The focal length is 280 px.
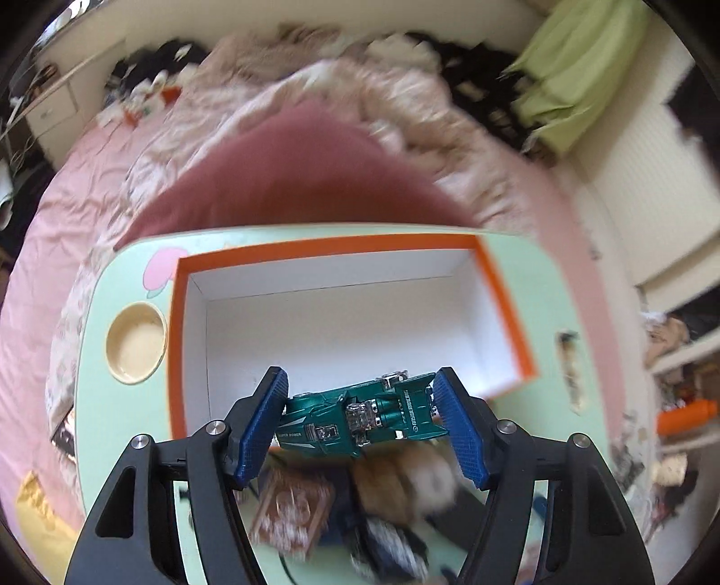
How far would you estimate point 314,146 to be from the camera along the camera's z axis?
0.265 m

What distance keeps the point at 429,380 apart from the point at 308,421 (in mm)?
56

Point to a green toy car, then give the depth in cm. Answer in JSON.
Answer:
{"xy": [360, 416], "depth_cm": 11.2}

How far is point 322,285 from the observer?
24.5 centimetres

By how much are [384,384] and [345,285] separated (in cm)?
14.6

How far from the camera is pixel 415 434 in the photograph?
0.111 meters

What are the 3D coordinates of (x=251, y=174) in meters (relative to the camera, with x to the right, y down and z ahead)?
(-0.115, -0.144, 0.261)

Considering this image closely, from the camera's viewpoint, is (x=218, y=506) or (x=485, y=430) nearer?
(x=218, y=506)

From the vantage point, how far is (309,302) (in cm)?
24.1

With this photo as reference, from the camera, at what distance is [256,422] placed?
78 millimetres

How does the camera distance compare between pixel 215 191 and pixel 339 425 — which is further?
pixel 215 191

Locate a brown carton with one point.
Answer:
[293,513]

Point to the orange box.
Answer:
(504,297)

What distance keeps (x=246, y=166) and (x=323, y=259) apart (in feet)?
0.518

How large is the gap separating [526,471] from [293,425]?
0.296 ft

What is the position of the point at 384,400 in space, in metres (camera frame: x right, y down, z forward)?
(0.012, 0.041, 0.115)

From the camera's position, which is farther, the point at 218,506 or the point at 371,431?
the point at 371,431

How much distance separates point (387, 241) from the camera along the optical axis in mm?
219

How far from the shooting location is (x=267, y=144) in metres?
0.258

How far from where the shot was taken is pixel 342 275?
238 millimetres
